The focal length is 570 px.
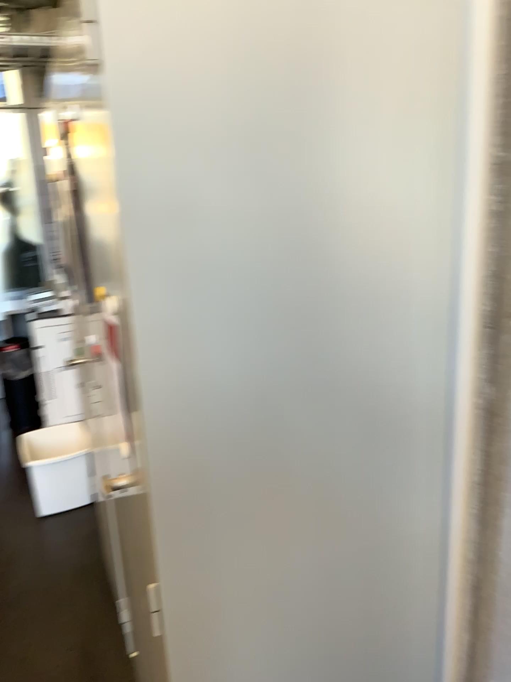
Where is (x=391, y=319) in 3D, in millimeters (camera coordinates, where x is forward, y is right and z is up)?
(869, 210, 21)

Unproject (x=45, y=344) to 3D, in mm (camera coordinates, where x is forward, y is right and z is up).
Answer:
(3068, -1131, -55)

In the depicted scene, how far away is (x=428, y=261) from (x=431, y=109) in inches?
8.6

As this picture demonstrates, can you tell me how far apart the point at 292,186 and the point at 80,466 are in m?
2.50

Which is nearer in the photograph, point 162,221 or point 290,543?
point 162,221

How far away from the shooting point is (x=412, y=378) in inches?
35.9

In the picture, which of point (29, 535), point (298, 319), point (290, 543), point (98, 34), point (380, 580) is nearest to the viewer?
point (98, 34)

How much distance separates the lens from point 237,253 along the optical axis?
75 cm

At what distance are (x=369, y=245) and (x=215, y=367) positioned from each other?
28 centimetres

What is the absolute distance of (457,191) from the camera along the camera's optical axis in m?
0.85

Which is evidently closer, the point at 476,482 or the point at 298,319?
the point at 298,319

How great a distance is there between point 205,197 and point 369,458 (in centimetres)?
49

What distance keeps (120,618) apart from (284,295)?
1.71 m

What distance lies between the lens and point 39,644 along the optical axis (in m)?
2.03

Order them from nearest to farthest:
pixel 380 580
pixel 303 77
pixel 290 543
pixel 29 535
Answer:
pixel 303 77 < pixel 290 543 < pixel 380 580 < pixel 29 535

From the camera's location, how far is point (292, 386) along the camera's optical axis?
82cm

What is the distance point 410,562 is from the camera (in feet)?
3.28

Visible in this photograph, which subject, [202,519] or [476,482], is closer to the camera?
[202,519]

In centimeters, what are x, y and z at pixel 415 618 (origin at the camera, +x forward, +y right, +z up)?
(104, 29, -52)

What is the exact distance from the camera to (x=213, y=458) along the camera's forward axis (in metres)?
0.81

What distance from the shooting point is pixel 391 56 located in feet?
2.53

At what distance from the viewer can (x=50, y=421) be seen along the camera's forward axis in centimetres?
318

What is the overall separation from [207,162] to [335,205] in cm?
19
